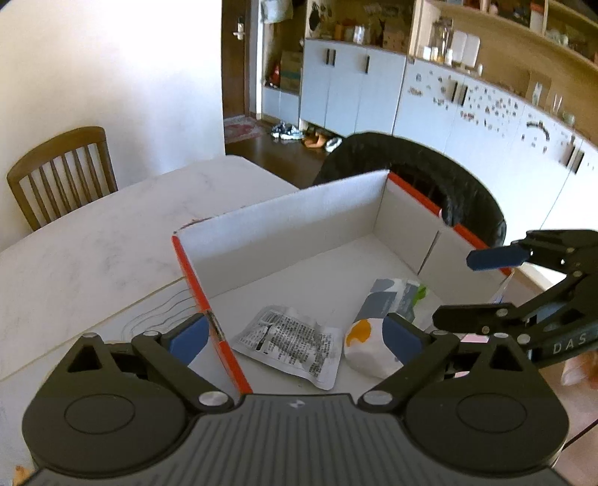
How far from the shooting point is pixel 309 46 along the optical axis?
6.402 ft

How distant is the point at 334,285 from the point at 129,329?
0.850ft

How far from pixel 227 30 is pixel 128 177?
2.207m

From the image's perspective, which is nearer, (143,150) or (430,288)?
(430,288)

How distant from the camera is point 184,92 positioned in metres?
0.993

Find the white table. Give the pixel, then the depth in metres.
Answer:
[93,254], 0.355 metres

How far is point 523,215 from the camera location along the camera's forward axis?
132.7cm

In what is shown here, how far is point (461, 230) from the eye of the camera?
0.279 m

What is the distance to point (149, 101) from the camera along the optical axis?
91.5cm

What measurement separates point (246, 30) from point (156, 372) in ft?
10.601

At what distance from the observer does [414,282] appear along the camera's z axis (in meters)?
0.283

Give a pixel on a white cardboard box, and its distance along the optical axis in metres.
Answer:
[284,232], 0.321 metres

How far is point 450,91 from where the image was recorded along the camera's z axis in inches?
52.89

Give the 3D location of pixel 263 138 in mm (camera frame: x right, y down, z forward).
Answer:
(-315, -1067, 2540)

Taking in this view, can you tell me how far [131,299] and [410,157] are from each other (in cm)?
63.4

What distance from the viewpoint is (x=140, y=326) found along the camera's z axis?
28.4cm

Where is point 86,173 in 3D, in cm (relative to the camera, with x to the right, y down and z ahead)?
(-84.1, -30.5, 85.9)

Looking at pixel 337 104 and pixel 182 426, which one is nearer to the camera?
pixel 182 426

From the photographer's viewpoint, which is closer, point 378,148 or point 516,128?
point 378,148

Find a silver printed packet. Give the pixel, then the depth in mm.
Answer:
[292, 344], 266 mm
